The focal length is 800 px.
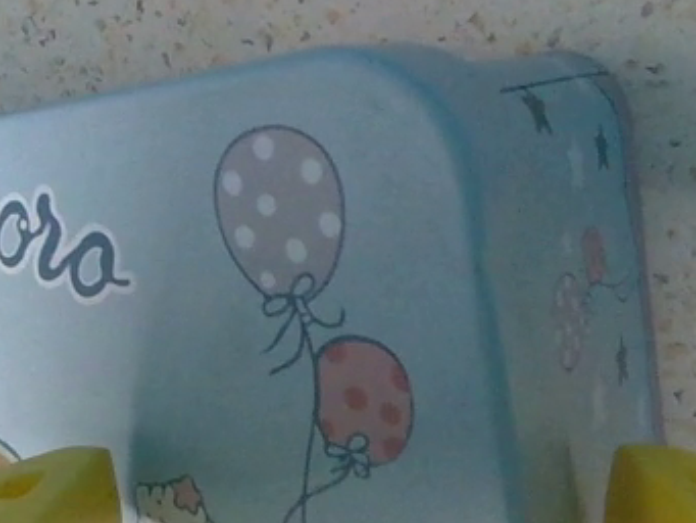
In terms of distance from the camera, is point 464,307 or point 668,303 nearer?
point 464,307

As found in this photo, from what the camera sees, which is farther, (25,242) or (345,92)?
(25,242)

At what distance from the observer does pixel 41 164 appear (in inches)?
3.65

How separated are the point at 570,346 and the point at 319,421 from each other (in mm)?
30

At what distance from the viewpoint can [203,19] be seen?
16.9 cm

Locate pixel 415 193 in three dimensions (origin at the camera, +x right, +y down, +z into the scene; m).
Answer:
(0.006, -0.006, 0.069)

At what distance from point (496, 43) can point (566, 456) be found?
3.11 inches

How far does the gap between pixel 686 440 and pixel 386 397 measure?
8.6 cm

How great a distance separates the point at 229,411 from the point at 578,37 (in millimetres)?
86

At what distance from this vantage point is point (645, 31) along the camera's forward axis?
12.5cm

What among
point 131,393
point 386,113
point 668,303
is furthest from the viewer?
point 668,303

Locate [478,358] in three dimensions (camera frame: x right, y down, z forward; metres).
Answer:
(0.011, 0.008, 0.070)

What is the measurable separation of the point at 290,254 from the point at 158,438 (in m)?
0.03

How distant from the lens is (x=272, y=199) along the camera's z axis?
0.08 m

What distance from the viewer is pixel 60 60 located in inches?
7.63

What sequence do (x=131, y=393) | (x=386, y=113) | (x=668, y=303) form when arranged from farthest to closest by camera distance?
(x=668, y=303) > (x=131, y=393) > (x=386, y=113)

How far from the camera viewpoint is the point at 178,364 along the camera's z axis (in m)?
0.09

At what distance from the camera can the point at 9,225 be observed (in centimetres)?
9.8

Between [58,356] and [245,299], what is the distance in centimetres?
3.2

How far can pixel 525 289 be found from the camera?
7.6 centimetres

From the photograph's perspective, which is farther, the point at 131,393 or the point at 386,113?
the point at 131,393

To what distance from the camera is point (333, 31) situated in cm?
15.4

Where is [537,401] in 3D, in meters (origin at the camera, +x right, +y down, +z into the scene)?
(0.018, 0.013, 0.078)
